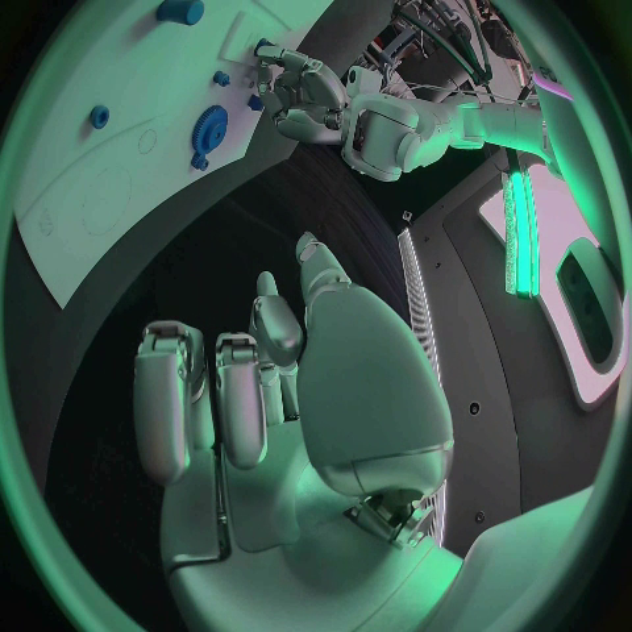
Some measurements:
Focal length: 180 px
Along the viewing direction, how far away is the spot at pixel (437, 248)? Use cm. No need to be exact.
Its depth is about 182 centimeters.

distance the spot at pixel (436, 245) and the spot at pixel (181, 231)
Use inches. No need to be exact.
Approximately 99 inches.

